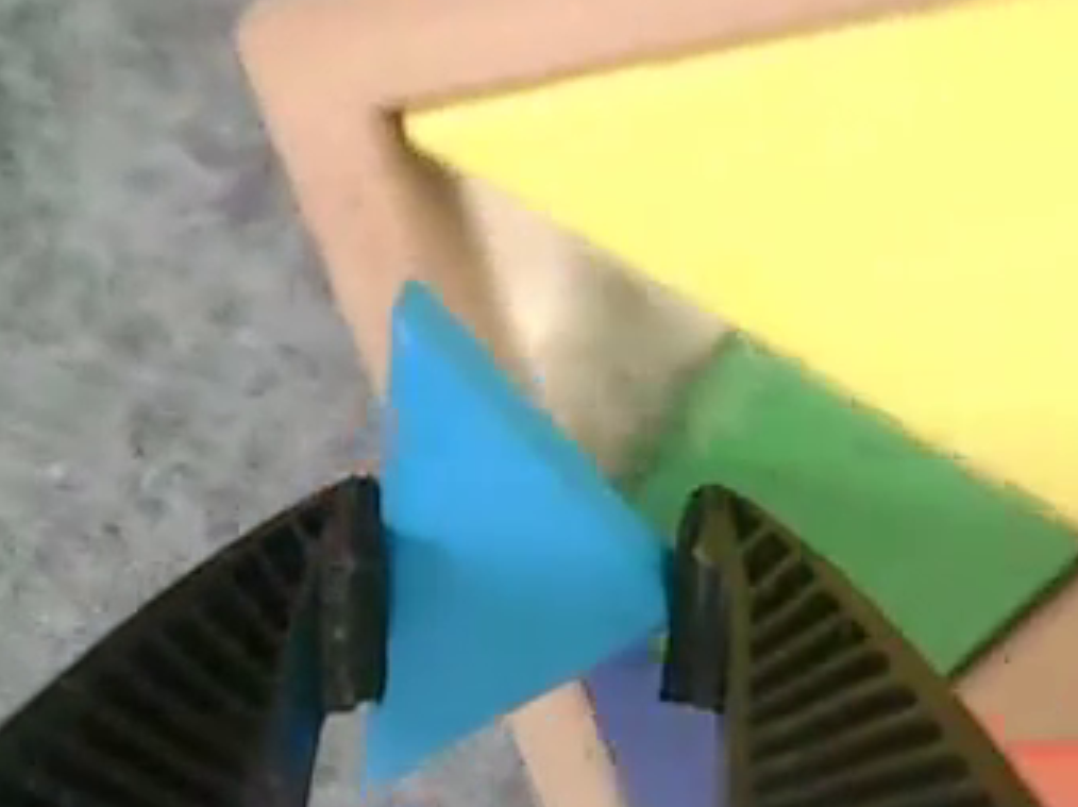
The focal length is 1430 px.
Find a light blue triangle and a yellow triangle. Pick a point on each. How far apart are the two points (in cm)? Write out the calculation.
Light blue triangle: pixel (502, 569), depth ≈ 12.8 cm
Yellow triangle: pixel (1006, 212), depth ≈ 11.6 cm
Difference in the image plane ≈ 5.1 cm
Depth difference = 12.8 - 11.6 = 1.2 cm
Total distance = √(difference in the image plane² + depth difference²) = √(5.1² + 1.2²) = 5.2 cm
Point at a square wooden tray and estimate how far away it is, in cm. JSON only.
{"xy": [435, 20], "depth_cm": 11.9}
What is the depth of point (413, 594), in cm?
13.1
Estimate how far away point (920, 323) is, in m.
0.123
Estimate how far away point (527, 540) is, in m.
0.126
